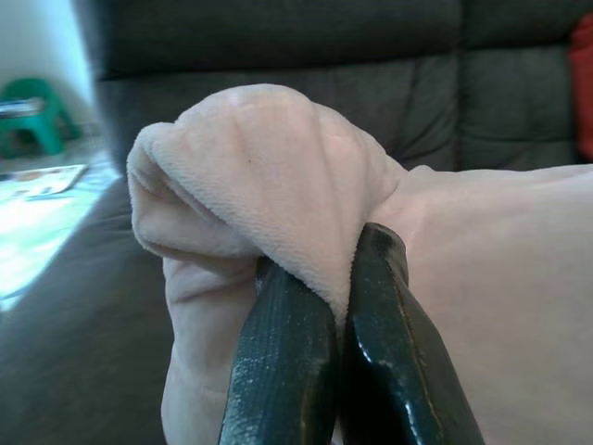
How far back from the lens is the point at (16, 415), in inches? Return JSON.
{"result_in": 11.6}

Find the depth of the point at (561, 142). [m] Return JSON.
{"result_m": 0.805}

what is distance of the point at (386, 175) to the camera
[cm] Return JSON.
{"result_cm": 12.2}

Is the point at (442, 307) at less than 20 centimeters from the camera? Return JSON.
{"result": true}

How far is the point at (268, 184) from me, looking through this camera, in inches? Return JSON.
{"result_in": 2.8}

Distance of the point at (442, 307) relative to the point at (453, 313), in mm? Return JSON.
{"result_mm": 3}

